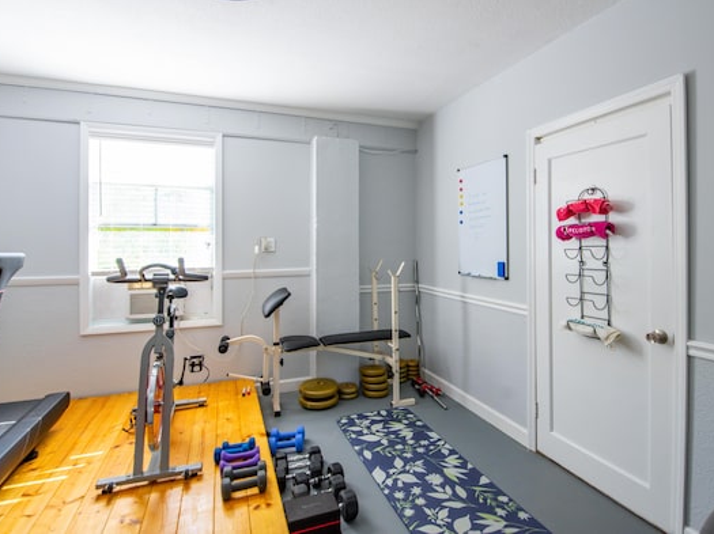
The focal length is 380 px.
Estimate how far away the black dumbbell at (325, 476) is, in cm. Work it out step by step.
Edge pixels: (309, 480), (345, 480)
Actual size ~ 19.2 cm
Apparent size = 345 - 309 = 36 px
Depth = focal length * actual size / apparent size = 380 * 19.2 / 36 = 202.7 cm
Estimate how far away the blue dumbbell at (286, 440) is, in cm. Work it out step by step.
Edge pixels: (268, 440), (305, 440)
Actual size ~ 23.8 cm
Apparent size = 305 - 268 = 37 px
Depth = focal length * actual size / apparent size = 380 * 23.8 / 37 = 244.4 cm
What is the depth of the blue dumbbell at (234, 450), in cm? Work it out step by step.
Edge pixels: (213, 456), (255, 439)
Actual size ~ 26.1 cm
Apparent size = sqrt((255 - 213)**2 + (456 - 439)**2) = 45 px
Depth = focal length * actual size / apparent size = 380 * 26.1 / 45 = 220.4 cm
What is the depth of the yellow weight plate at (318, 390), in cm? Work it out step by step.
Edge pixels: (298, 392), (338, 386)
Actual size ~ 33.4 cm
Apparent size = sqrt((338 - 298)**2 + (392 - 386)**2) = 40 px
Depth = focal length * actual size / apparent size = 380 * 33.4 / 40 = 317.3 cm
